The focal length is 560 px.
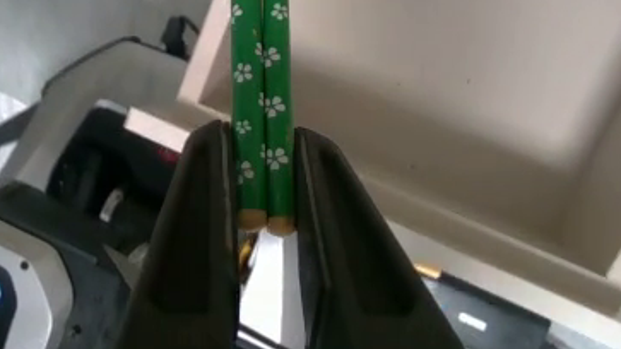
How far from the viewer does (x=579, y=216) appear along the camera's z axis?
510 millimetres

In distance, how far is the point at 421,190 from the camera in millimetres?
570

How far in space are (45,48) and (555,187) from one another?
854mm

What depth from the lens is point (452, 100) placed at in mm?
558

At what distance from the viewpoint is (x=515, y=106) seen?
0.55m

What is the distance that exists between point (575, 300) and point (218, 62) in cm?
29.7

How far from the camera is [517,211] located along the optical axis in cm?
56.6

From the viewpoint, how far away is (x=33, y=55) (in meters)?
0.98

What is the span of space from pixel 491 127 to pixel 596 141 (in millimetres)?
84

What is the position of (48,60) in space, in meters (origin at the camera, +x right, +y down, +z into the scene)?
(-0.482, -0.211, 0.973)

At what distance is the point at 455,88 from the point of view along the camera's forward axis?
555 mm

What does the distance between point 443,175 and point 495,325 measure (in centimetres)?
27.5

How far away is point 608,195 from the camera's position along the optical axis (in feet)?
1.56

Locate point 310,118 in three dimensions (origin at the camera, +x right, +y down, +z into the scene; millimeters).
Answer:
(-2, -56, 574)

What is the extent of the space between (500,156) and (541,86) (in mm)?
72

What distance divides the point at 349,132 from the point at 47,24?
683 mm

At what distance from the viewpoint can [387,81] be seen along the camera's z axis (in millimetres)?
561

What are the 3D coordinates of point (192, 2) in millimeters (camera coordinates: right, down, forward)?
(-196, -286, 908)
